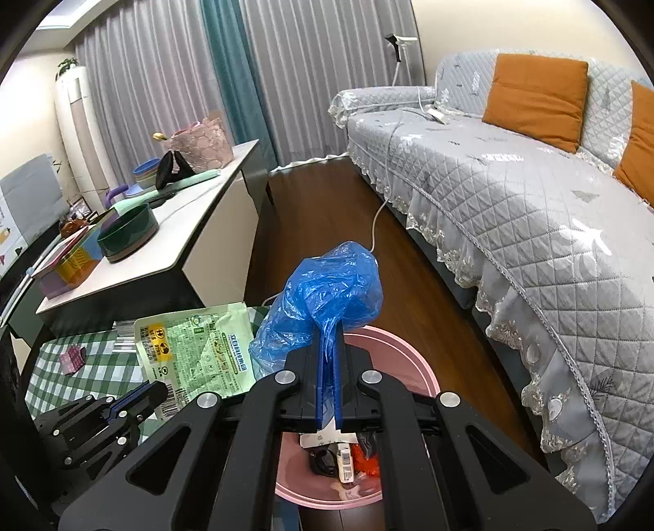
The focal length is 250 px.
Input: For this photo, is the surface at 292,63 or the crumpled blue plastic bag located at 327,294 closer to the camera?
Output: crumpled blue plastic bag located at 327,294
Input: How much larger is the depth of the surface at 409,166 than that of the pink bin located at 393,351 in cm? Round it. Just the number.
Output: 35
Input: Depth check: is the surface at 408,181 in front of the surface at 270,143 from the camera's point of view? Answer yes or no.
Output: Yes.
